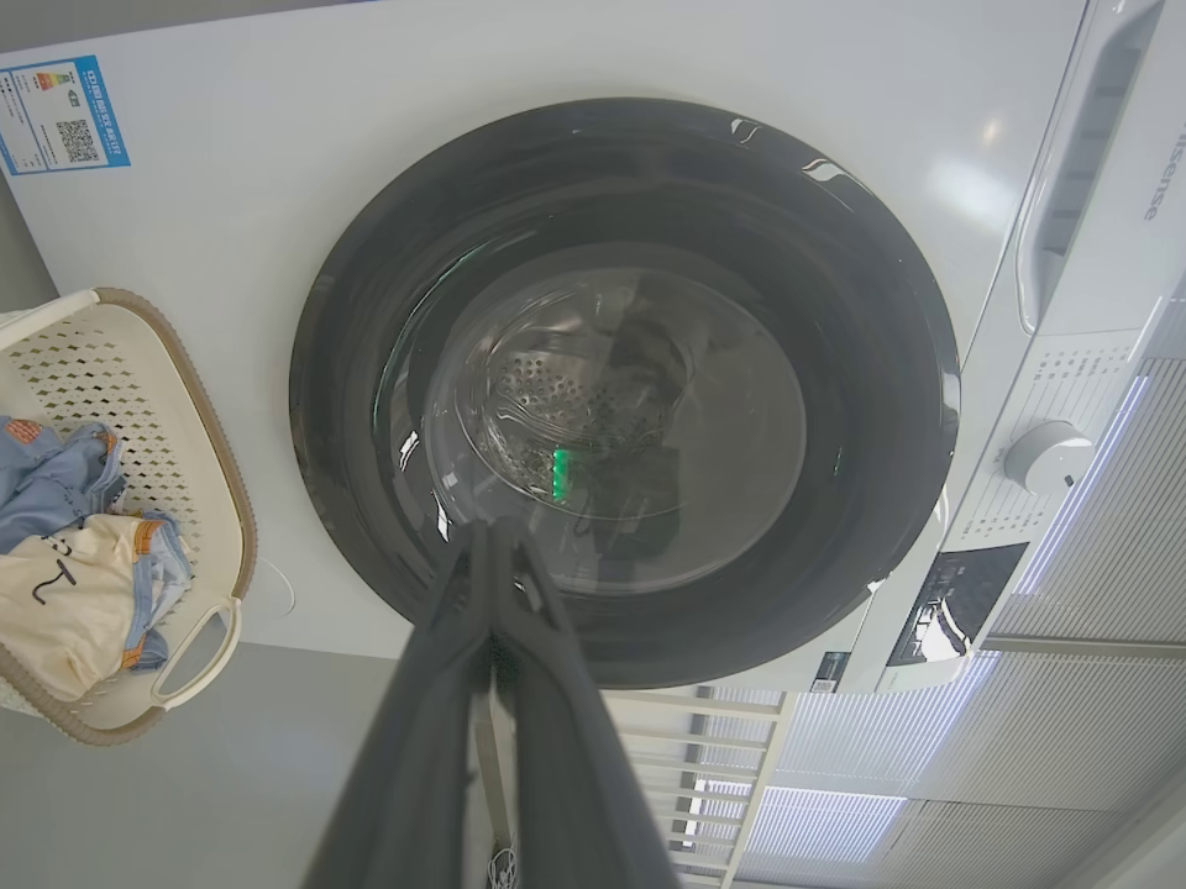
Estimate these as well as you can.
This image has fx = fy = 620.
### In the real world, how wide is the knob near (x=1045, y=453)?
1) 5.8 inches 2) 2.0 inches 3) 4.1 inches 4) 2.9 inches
2

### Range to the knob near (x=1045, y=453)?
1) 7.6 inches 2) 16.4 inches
2

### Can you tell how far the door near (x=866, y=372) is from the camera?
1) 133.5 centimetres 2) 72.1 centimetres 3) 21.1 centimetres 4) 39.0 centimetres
4

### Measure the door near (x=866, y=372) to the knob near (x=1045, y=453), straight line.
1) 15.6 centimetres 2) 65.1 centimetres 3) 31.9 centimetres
1

